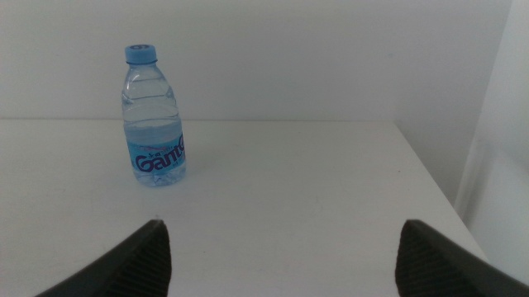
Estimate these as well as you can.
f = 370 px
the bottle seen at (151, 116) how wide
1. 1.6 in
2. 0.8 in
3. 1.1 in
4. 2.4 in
4.
